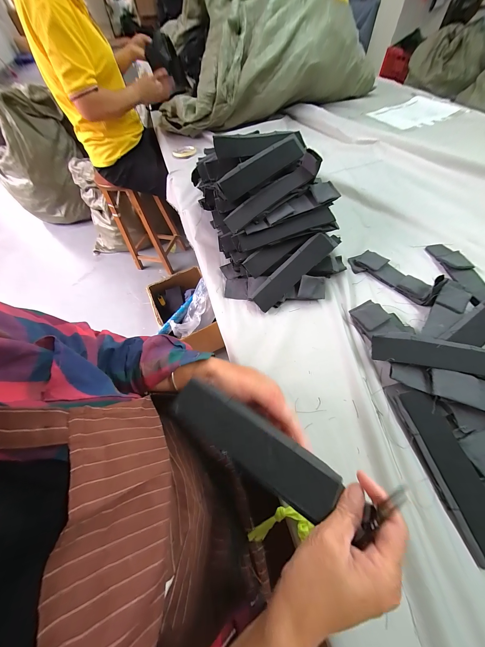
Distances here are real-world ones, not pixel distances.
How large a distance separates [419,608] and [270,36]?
1541mm

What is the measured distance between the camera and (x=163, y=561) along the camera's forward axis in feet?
0.566

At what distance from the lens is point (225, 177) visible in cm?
39.8

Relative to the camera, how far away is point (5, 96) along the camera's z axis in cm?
146.0

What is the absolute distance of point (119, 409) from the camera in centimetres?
20.5

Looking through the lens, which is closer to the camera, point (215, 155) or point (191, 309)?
point (215, 155)

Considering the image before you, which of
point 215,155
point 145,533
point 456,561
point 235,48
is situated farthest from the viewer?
point 235,48

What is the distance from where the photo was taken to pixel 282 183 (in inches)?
16.73

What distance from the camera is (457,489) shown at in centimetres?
26.4

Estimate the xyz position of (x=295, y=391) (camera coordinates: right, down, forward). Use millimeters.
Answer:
(84, 110, 343)

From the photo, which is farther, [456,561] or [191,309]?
[191,309]

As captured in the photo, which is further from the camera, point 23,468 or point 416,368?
point 416,368

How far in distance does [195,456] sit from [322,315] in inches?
12.85

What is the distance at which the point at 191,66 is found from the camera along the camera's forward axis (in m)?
1.162

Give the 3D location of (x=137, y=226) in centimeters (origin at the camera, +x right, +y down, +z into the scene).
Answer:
(-73.6, -68.3, 150.5)

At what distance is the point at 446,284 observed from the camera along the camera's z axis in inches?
15.68

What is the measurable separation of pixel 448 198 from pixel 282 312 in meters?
0.661

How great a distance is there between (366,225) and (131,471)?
0.661m

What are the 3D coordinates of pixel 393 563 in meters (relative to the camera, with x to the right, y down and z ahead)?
(0.113, 0.181, 0.162)

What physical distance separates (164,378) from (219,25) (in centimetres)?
140.7

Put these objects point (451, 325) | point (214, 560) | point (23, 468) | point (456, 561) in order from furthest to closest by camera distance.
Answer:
point (451, 325) > point (214, 560) > point (456, 561) > point (23, 468)

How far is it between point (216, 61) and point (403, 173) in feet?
2.689

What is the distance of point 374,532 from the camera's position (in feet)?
0.583
